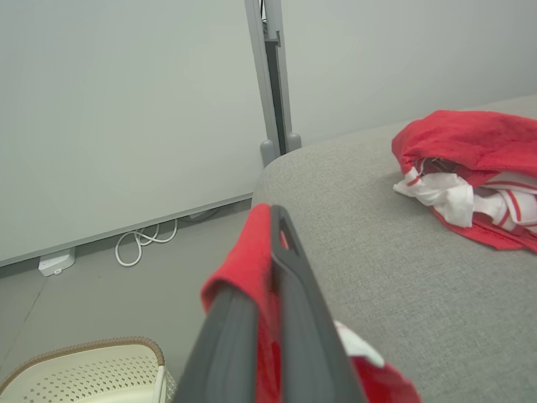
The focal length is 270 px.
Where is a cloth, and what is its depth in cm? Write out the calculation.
Position in the image: (513, 154)
Endpoints: (505, 249), (518, 116)
Size in pixels = √((518 - 505)² + (249 - 116)²) = 134 px
Physical size ≈ 11.7 cm
Depth = focal length · physical size / size in pixels = 270 · 11.7 / 134 = 23.6 cm
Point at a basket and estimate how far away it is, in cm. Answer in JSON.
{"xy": [110, 370], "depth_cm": 48.8}
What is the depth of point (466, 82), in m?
0.789
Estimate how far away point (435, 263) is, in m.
0.242
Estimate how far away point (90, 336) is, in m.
0.636
